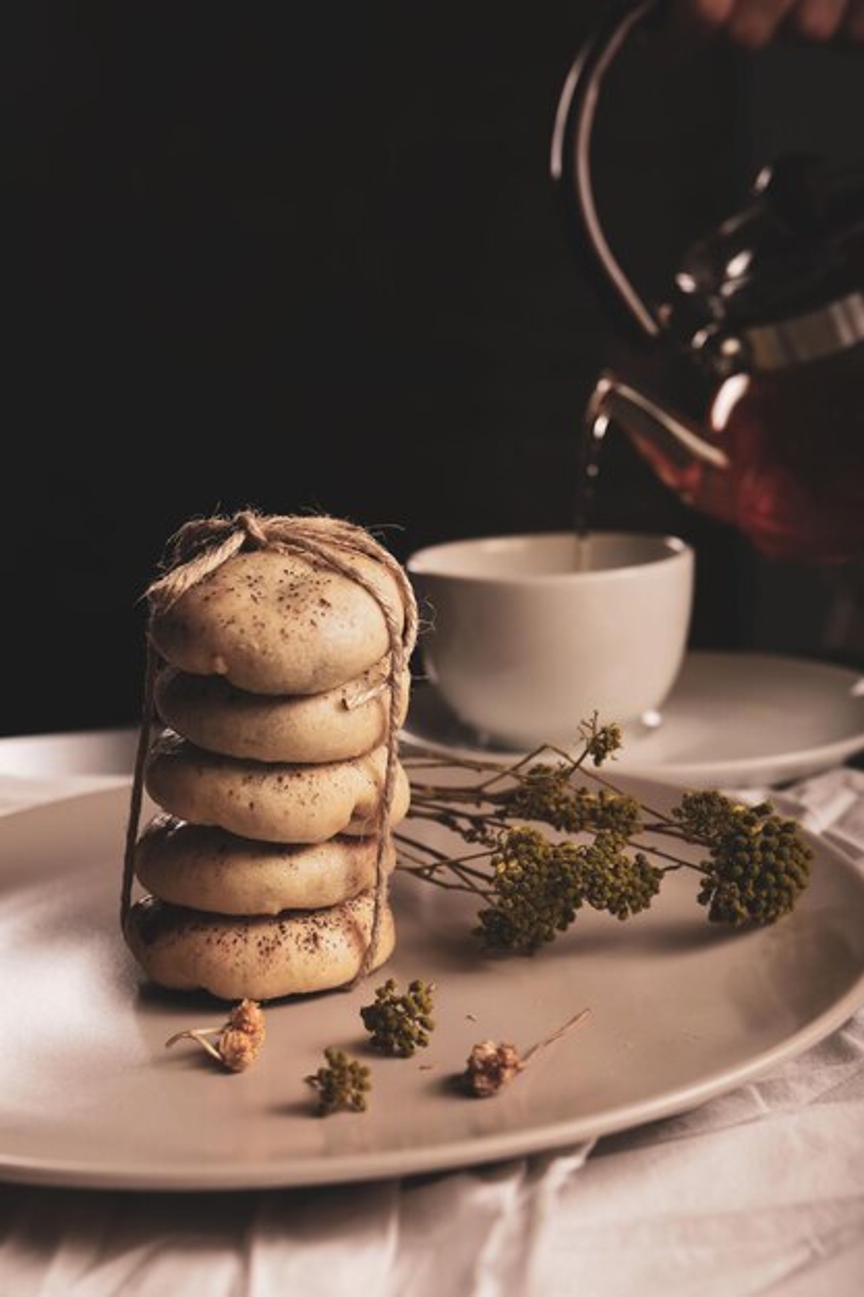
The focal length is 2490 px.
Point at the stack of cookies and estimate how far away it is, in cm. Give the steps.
Position in the image: (268, 782)
Edges: (243, 997), (289, 554)
Apparent size = √((289 − 243)² + (997 − 554)²) = 445 px
Real size ≈ 10.8 cm
Depth = focal length × real size ÷ apparent size = 2490 × 10.8 ÷ 445 = 60.4 cm
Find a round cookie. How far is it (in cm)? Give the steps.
Position in the image: (255, 947)
Edges: (131, 949), (394, 943)
Apparent size = √((394 − 131)² + (949 − 943)²) = 263 px
Real size ≈ 6.4 cm
Depth = focal length × real size ÷ apparent size = 2490 × 6.4 ÷ 263 = 60.6 cm
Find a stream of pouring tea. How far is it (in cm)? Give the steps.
Position in the image: (587, 483)
Edges: (579, 570), (593, 415)
Apparent size = √((593 − 579)² + (570 − 415)²) = 156 px
Real size ≈ 5.5 cm
Depth = focal length × real size ÷ apparent size = 2490 × 5.5 ÷ 156 = 87.8 cm
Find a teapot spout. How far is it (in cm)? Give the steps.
Position in the image: (649, 425)
Edges: (591, 394), (728, 467)
Apparent size = √((728 − 591)² + (467 − 394)²) = 155 px
Real size ≈ 5.5 cm
Depth = focal length × real size ÷ apparent size = 2490 × 5.5 ÷ 155 = 88.4 cm
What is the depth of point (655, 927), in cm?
63.7
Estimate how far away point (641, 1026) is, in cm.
57.8
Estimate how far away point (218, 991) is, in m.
0.600
